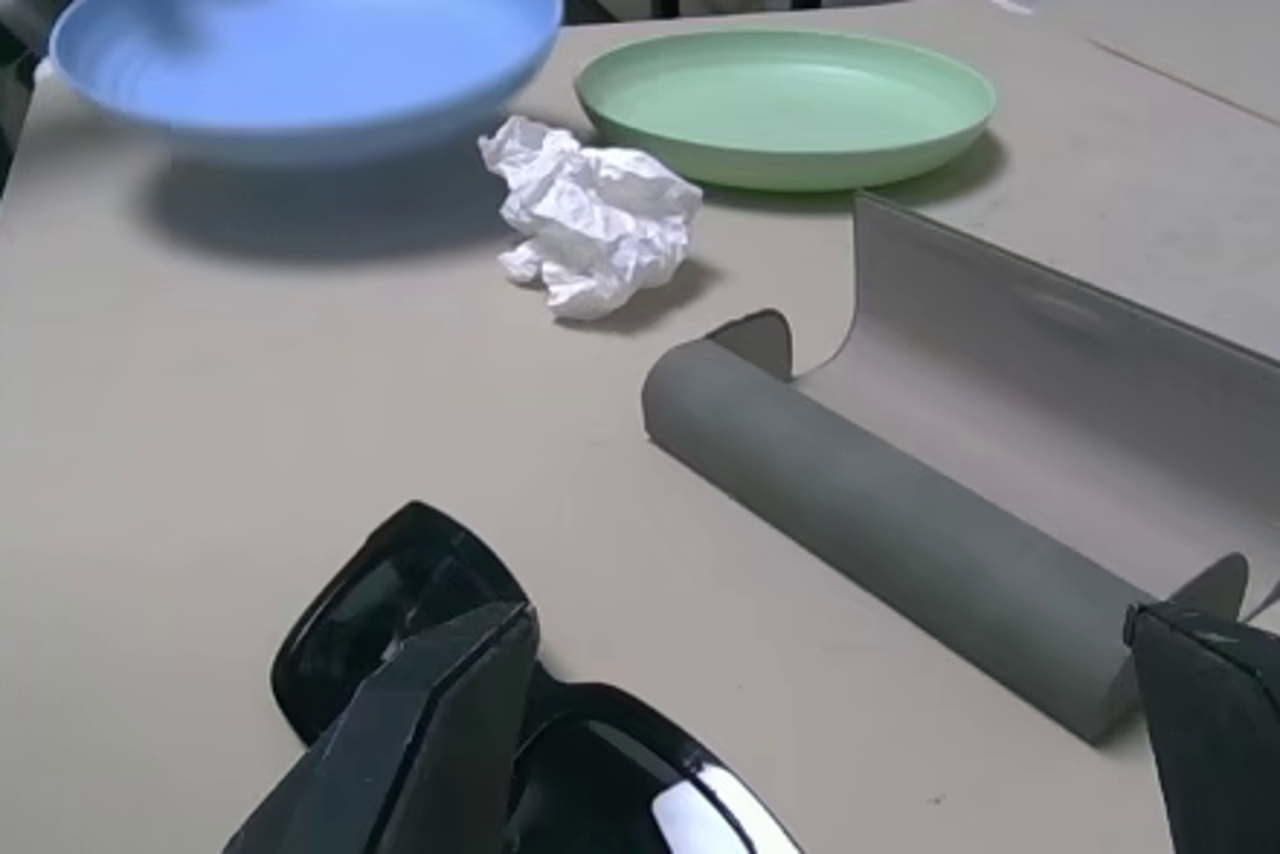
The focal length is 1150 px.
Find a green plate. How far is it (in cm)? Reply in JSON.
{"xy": [782, 111], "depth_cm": 54.4}
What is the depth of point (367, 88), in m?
0.448
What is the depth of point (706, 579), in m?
0.270
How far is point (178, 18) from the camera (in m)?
0.453
